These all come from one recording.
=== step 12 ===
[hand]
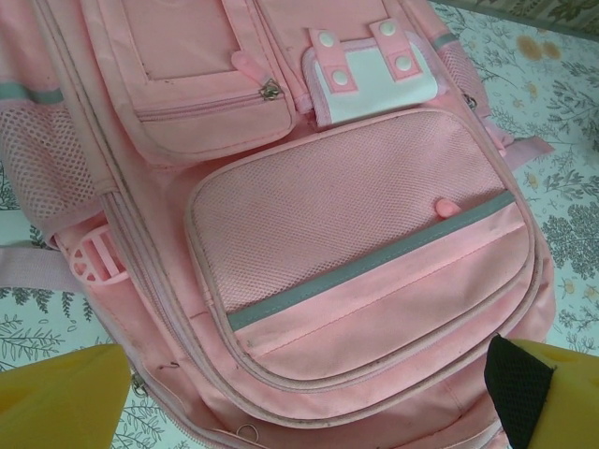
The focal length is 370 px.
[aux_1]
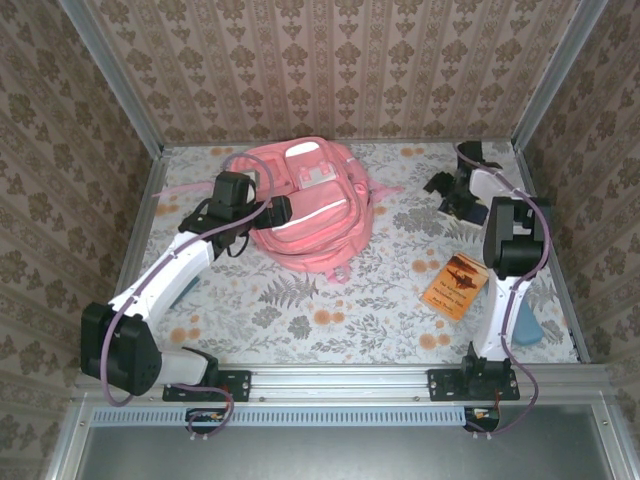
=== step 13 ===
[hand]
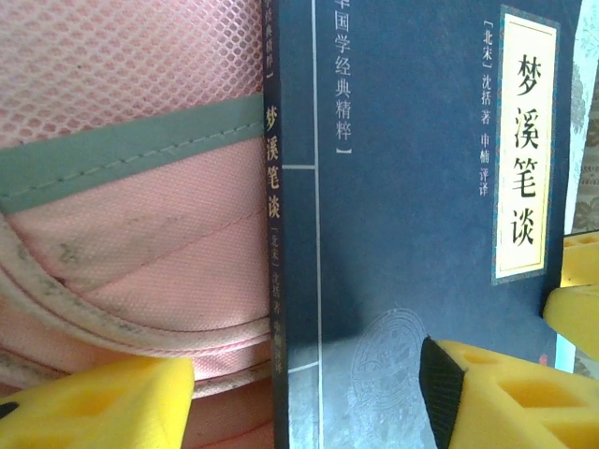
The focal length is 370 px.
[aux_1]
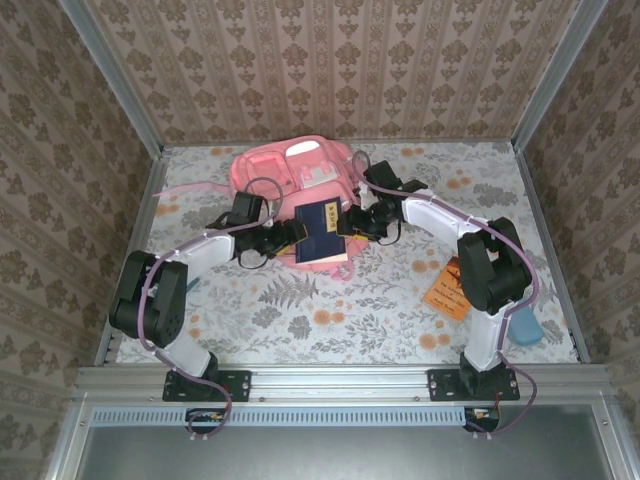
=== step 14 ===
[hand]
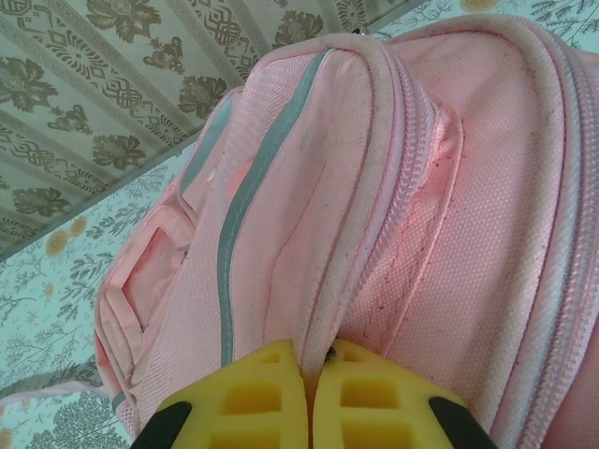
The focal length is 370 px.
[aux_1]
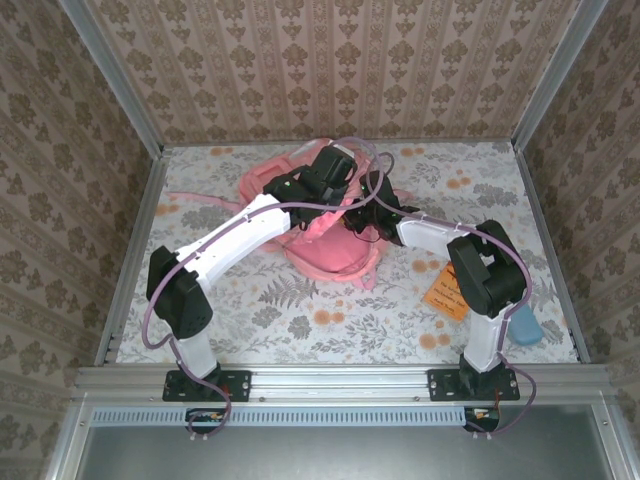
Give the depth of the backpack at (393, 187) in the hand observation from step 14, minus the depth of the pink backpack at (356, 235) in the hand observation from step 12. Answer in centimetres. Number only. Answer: -14.5
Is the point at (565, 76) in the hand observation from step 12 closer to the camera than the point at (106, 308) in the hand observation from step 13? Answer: No
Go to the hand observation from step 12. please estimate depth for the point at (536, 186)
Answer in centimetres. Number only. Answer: 39.7
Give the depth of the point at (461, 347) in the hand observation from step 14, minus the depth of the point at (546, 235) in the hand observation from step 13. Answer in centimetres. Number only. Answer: -6.0
